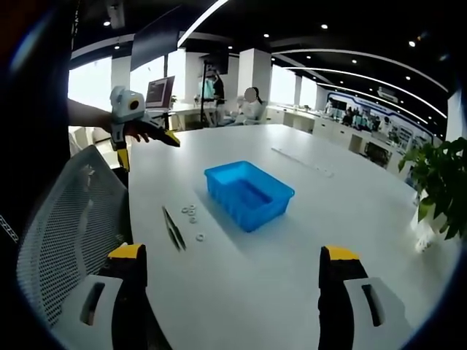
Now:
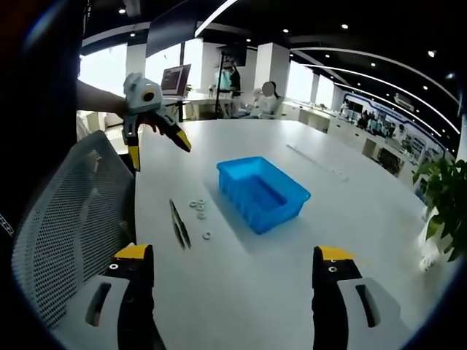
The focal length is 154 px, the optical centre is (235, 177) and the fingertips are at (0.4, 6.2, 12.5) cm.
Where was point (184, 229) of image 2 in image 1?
[178, 233]
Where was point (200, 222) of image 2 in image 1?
[192, 225]
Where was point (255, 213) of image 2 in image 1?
[243, 213]
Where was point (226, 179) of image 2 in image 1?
[214, 184]
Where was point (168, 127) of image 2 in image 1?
[155, 130]
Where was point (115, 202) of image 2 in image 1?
[111, 213]
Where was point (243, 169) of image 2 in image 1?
[229, 174]
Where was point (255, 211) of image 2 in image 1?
[243, 212]
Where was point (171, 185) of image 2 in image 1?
[163, 193]
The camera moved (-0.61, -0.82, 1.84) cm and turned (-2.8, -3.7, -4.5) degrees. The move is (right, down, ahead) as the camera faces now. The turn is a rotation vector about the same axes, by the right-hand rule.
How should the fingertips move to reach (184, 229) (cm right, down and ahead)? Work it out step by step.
In image 1: (178, 233)
Lens distortion: too large to triangulate
Estimated depth ~ 23.5 cm
Right of the camera ~ -8.4 cm
Down from the camera ~ 8.6 cm
Offset = (right, down, depth) - fingertips = (-8.4, 8.6, 23.5) - (0.4, 6.2, 12.5) = (-8.8, 2.4, 11.0) cm
Would closing now pinch that exact spot? no
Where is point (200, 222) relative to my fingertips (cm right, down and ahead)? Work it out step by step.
In image 1: (192, 225)
Lens distortion: small
Without the rotation = (192, 225) rotated by (2.8, 3.7, 4.5) degrees = (200, 213)
Shift in y = 213 - 222 = -9 px, too small to triangulate
Estimated depth ~ 25.5 cm
Right of the camera ~ -6.1 cm
Down from the camera ~ 7.7 cm
Offset = (right, down, depth) - fingertips = (-6.1, 7.7, 25.5) - (0.4, 6.2, 12.5) = (-6.5, 1.5, 13.0) cm
Would closing now pinch that exact spot? no
